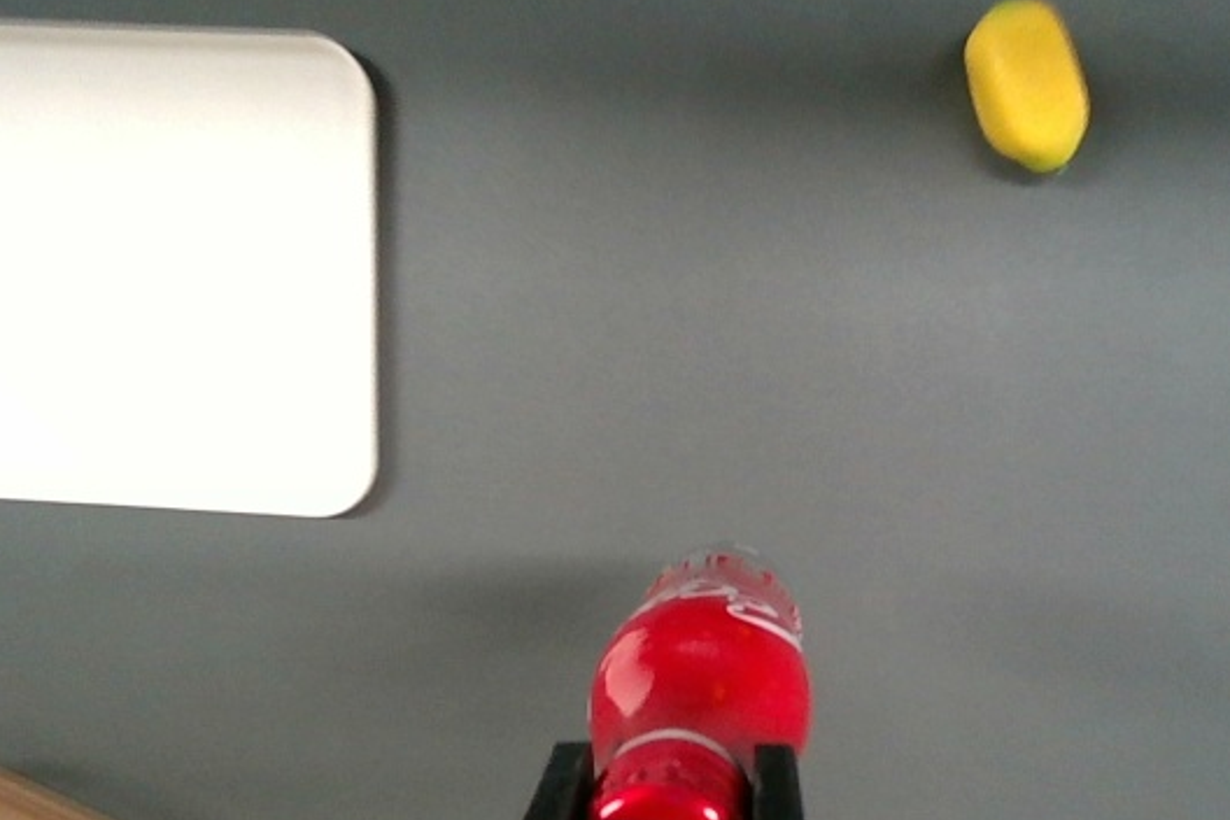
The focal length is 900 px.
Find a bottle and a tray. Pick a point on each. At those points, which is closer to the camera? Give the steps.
Bottle: pixel (697, 695), depth ~ 16.9 cm
Tray: pixel (159, 269), depth ~ 51.0 cm
Comparison: 16.9 < 51.0
Closer to the camera: bottle
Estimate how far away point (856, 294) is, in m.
0.500
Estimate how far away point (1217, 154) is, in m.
0.484
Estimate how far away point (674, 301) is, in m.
0.504
